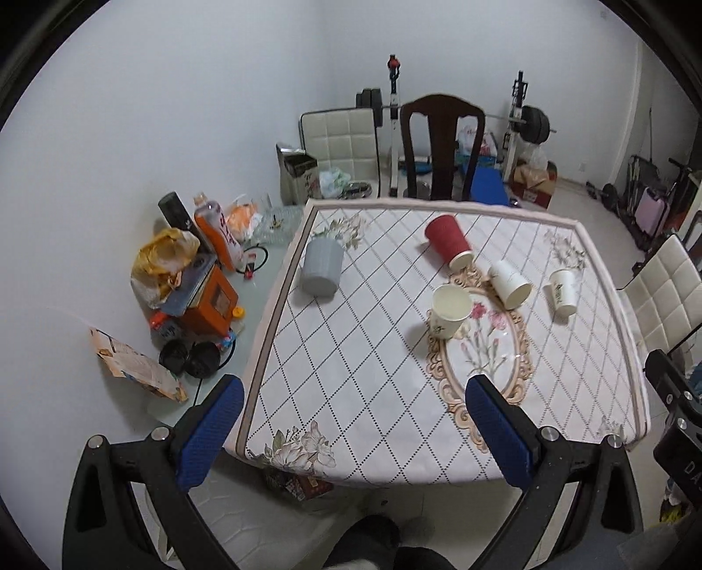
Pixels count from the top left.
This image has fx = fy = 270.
Is the grey cup @ column 320, row 276 too wide relative to a 40 millimetres gripper opening? Yes.
In the picture, would the orange box @ column 208, row 315 be moved right or left to get to the white cup @ column 452, row 303? Right.
Which horizontal direction does the red ribbed cup @ column 444, row 232 take toward the grey cup @ column 320, row 276 in this image, right or left? Left.
